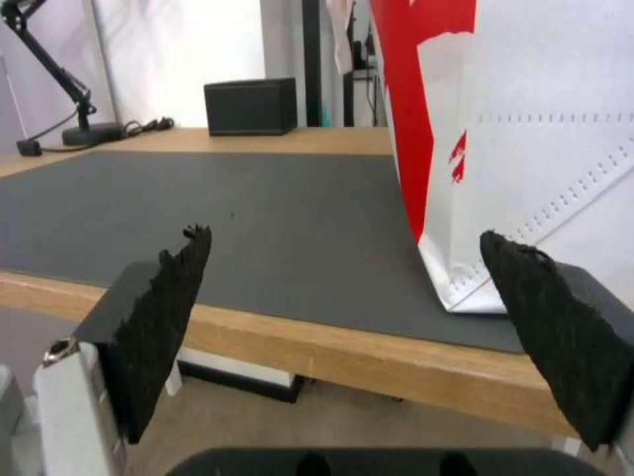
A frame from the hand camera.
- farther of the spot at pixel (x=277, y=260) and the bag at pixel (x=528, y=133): the spot at pixel (x=277, y=260)
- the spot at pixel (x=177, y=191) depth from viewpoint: 19.1 inches
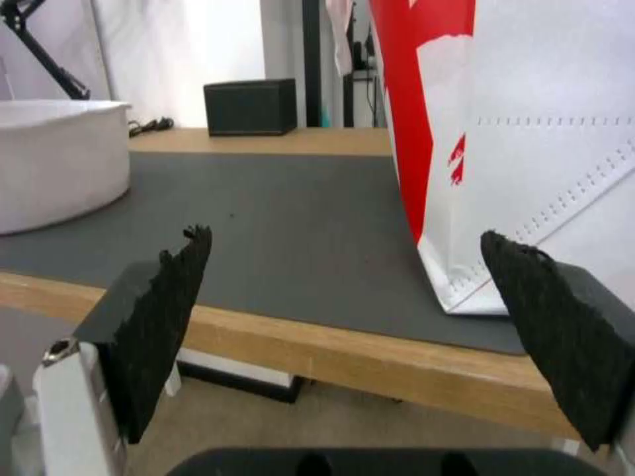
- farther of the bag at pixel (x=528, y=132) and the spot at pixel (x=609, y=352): the bag at pixel (x=528, y=132)
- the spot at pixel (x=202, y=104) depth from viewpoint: 37.8 inches
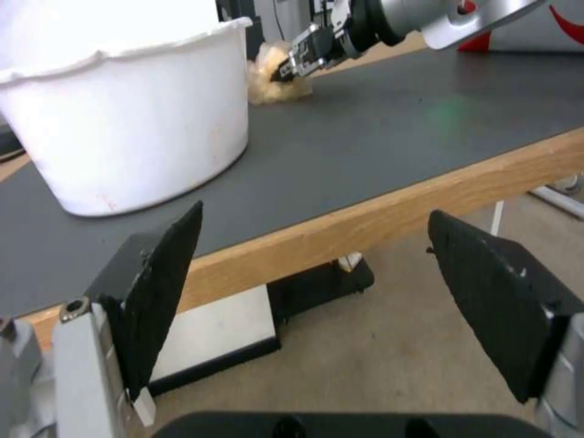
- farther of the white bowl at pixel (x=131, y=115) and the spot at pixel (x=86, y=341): the white bowl at pixel (x=131, y=115)
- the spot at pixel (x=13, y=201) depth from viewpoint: 12.6 inches
